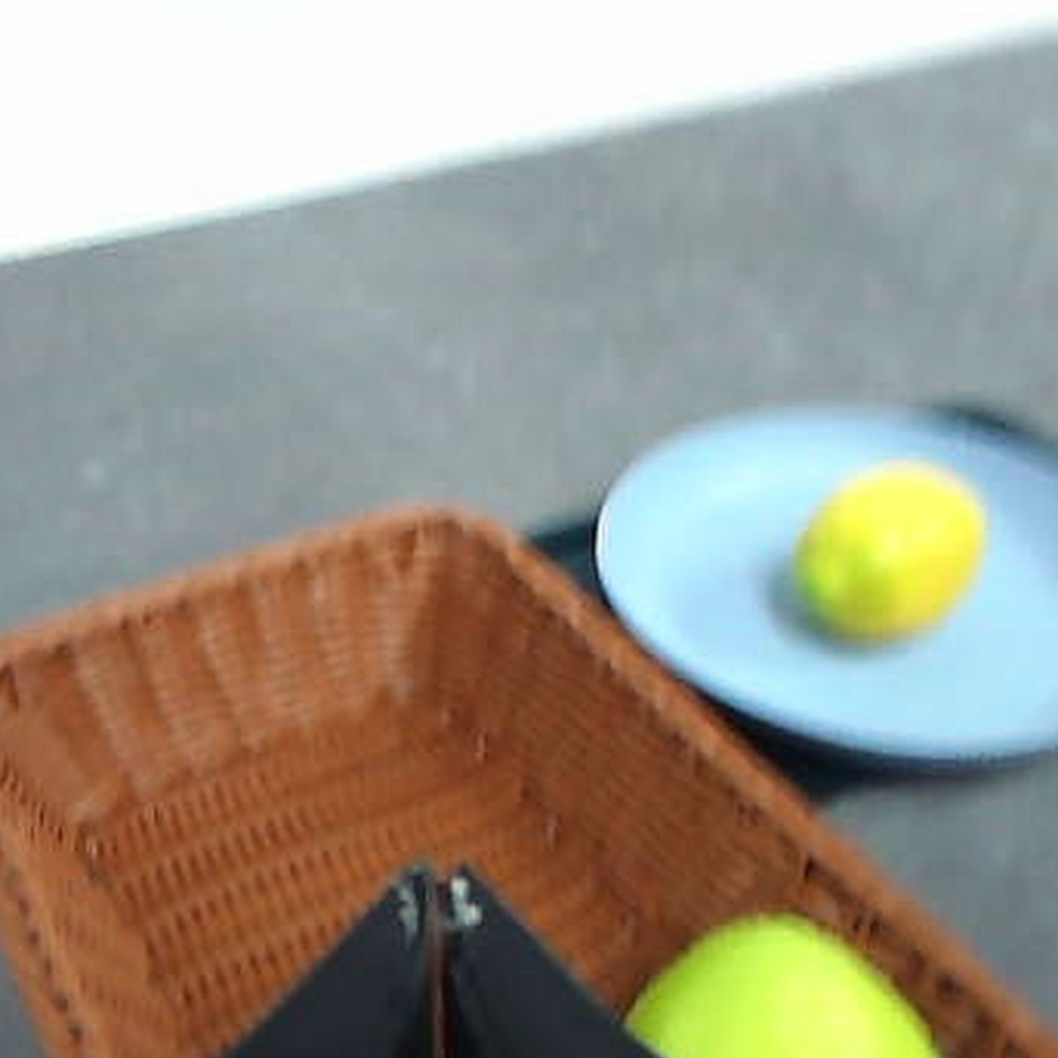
- Grasp planning: width of the lemon at pixel <889, 553> in inches?
- roughly 2.9 inches
- Farther one, the lemon at pixel <889, 553> or the apple at pixel <772, 1013>?
- The lemon lies farther out.
- I'd like the distance from the camera to the brown wicker basket. I need it in inches.
- Its depth is about 17.6 inches.
